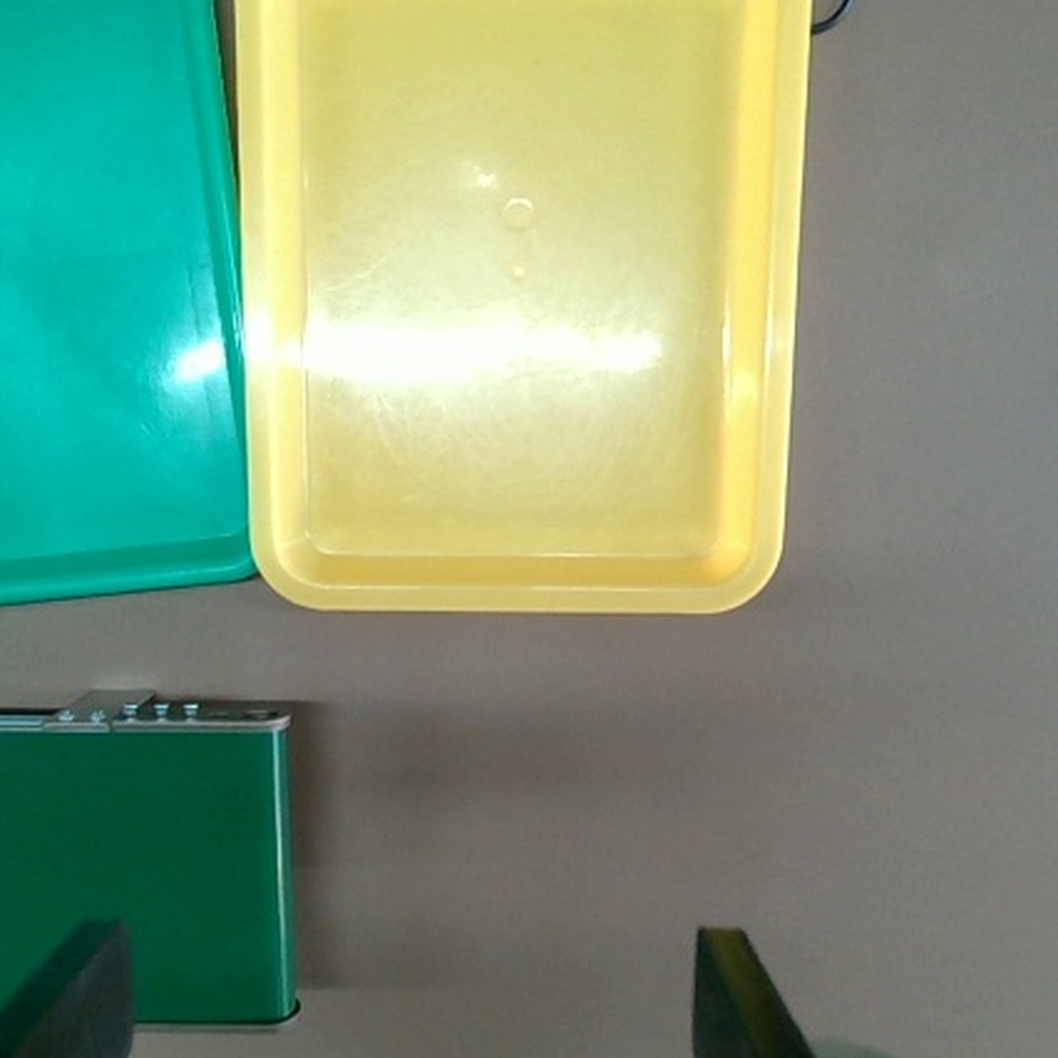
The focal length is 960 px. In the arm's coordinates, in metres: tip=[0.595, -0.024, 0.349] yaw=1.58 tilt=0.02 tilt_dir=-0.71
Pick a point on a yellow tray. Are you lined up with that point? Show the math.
Yellow tray: pixel (520, 209)
Spot straight below the gripper: (466, 627)
Gap right in the image ≈ 0.030 m
Gap up in the image ≈ 0.212 m
Image right, in the arm's axes = (cos(yaw), sin(yaw)) = (cos(1.58), sin(1.58)) = (-0.009, 1.000)
Image up, in the arm's axes = (-sin(yaw), cos(yaw)) = (-1.000, -0.009)
Move = gap right · image right + gap up · image up = 0.030 · (-0.009, 1.000) + 0.212 · (-1.000, -0.009) = (-0.212, 0.028) m
Goal = tip + move = (0.595, -0.024) + (-0.212, 0.028) = (0.383, 0.004) m
Distance to move = √((-0.212)² + 0.028²) = 0.214 m
Lined up (within 0.02 m)? 0.214 ≥ 0.02, so no
